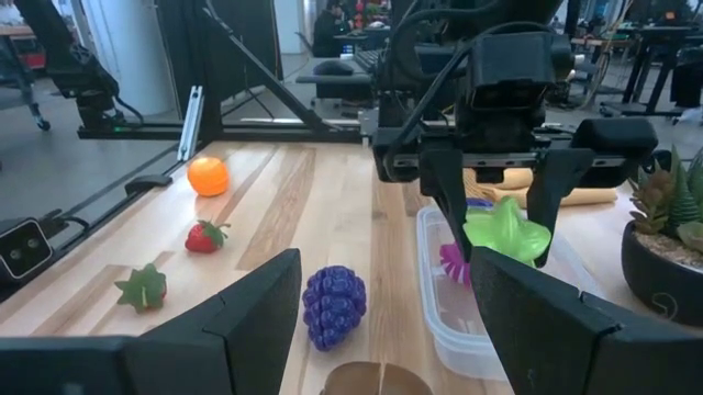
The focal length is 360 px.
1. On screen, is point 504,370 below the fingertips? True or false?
true
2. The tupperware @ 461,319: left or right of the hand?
right
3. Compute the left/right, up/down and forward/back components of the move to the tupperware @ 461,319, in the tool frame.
right 7.9 centimeters, down 13.9 centimeters, forward 14.4 centimeters
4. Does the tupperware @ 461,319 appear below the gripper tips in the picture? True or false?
true
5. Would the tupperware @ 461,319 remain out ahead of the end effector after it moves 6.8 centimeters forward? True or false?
true
